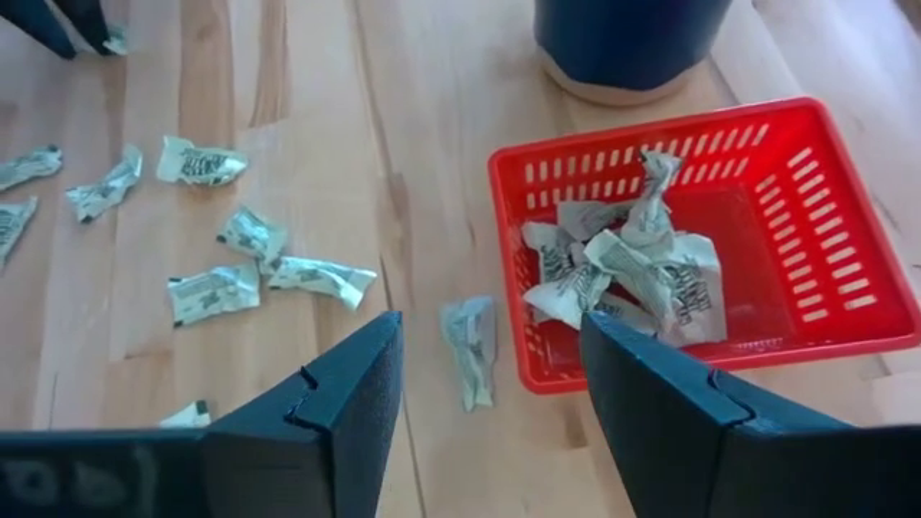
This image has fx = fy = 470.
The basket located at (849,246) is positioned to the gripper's right.
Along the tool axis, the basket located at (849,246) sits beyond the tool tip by 0.091 meters.
